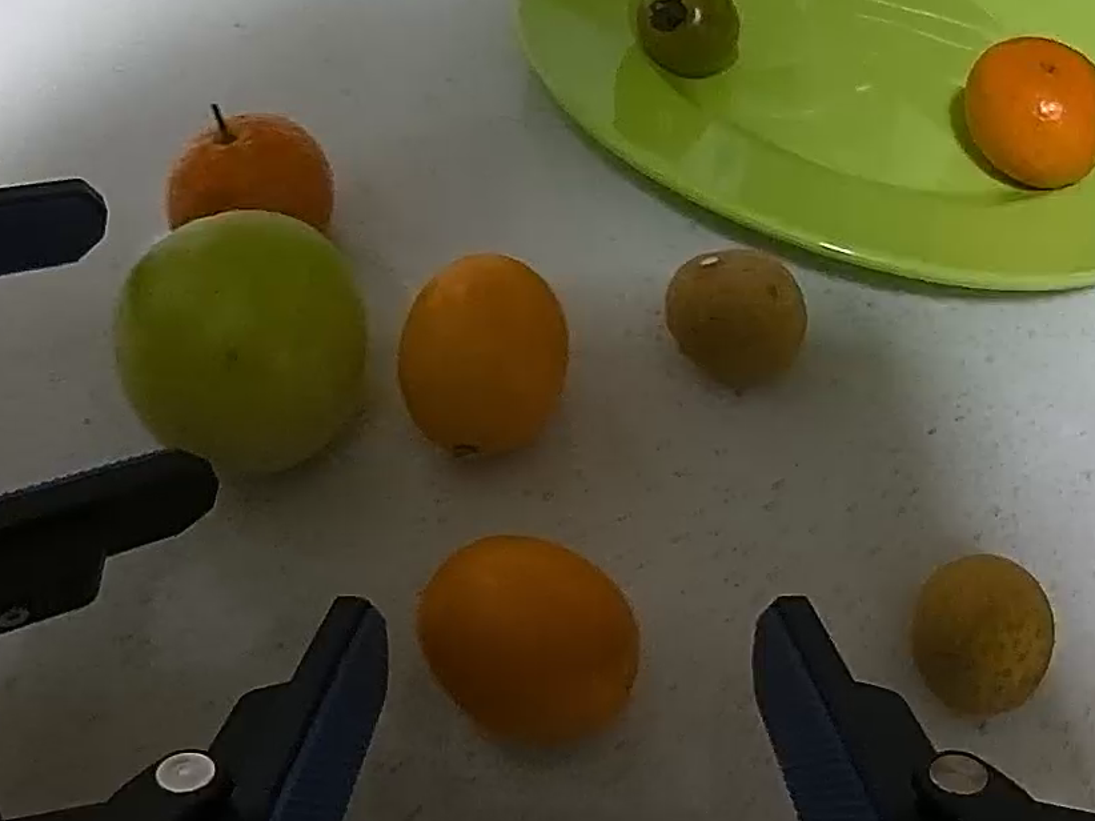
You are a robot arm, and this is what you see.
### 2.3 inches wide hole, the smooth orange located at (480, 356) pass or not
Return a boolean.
true

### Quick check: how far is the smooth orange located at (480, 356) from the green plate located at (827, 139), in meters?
0.121 meters

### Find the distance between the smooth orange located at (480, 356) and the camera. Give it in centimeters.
14.4 centimeters

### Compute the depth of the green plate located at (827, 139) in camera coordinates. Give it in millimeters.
205 millimeters

